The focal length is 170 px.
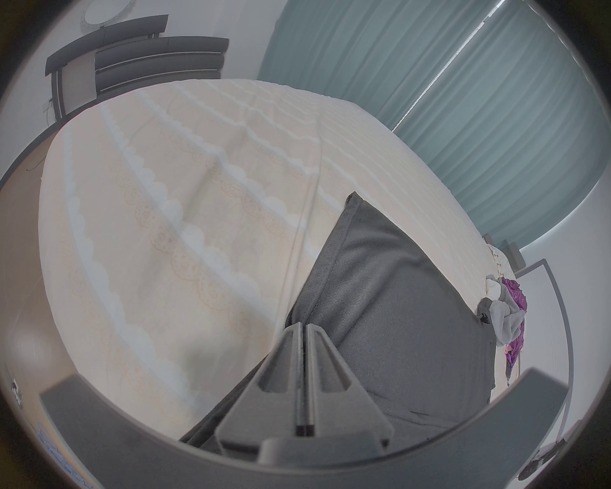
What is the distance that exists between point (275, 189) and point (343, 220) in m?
0.084

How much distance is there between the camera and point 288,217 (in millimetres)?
158

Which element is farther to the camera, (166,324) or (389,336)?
(389,336)

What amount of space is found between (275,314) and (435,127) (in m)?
1.604

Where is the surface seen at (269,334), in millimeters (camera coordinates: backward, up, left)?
(-103, -61, 24)

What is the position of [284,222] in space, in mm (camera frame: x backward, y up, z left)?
(-153, 20, 19)

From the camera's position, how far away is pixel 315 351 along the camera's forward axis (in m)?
0.068

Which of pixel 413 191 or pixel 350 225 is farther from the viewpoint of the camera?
pixel 413 191

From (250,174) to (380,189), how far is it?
231 millimetres

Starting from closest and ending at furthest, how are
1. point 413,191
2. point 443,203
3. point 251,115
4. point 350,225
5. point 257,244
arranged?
point 257,244
point 350,225
point 251,115
point 413,191
point 443,203

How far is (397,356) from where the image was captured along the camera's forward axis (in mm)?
130

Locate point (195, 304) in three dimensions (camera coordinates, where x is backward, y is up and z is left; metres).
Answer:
(-0.092, -0.039, 0.071)

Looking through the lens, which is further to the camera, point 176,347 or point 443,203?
point 443,203

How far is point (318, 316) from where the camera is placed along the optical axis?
120 mm

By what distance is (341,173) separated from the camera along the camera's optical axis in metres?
0.245

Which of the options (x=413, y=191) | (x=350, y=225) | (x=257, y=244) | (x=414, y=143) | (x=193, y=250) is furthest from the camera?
(x=414, y=143)

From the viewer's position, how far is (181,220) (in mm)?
110

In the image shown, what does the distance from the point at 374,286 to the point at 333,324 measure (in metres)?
0.065

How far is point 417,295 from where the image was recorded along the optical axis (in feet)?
0.609

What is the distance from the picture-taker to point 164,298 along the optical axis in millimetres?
84

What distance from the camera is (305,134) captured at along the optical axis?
264mm

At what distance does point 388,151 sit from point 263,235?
559 mm

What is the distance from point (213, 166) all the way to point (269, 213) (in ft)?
0.259
